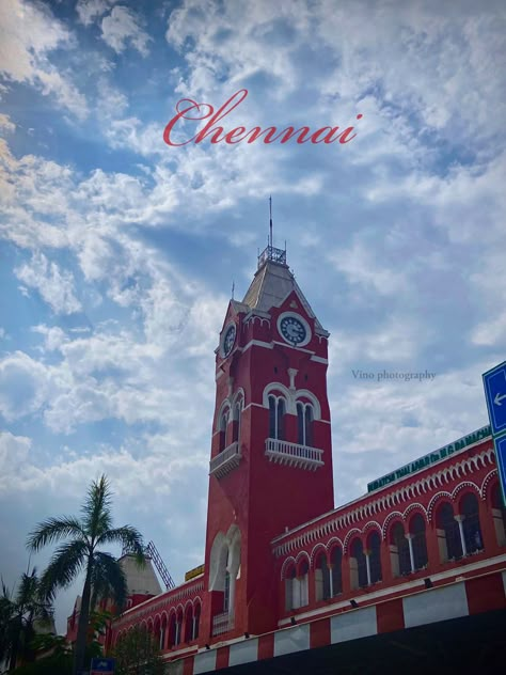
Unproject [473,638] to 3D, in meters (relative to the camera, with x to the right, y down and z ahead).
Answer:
(5.71, 7.78, 17.84)

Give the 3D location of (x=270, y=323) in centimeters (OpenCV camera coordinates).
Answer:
(115, -94, 4516)

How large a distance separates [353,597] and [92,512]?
1227 centimetres

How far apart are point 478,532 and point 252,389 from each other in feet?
62.6

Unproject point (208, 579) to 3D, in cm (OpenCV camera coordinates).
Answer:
(-266, 1450, 4131)

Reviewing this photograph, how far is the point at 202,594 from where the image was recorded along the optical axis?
140ft

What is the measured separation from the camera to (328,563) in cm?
3334

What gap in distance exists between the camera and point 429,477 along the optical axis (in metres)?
28.2

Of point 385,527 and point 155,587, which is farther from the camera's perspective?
point 155,587

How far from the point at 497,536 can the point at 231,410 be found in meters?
22.1

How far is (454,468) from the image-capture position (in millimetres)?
27078

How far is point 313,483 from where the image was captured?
41594 millimetres

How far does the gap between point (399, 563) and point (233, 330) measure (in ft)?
70.5

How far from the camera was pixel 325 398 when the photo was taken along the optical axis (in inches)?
1779

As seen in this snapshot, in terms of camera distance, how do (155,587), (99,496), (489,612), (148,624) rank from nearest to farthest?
1. (489,612)
2. (99,496)
3. (148,624)
4. (155,587)

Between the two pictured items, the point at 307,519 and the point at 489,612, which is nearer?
the point at 489,612

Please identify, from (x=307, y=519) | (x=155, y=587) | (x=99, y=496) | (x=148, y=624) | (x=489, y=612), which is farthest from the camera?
(x=155, y=587)

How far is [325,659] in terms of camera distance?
21.6m

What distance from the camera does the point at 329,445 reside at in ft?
142

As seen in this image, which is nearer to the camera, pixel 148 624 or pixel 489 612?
pixel 489 612

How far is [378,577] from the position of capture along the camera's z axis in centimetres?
3041

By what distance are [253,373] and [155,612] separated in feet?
66.4

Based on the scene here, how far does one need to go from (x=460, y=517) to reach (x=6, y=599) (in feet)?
98.2
